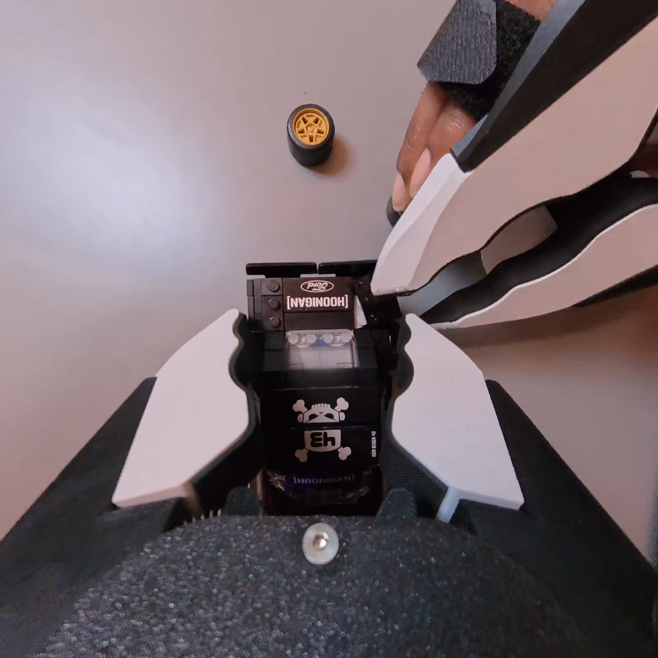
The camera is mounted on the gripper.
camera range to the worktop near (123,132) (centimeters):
15.6
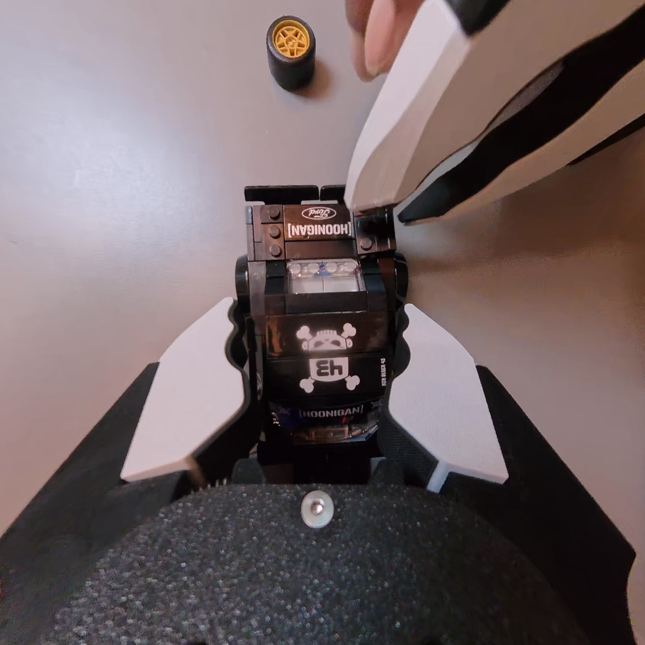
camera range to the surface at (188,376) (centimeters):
8.1
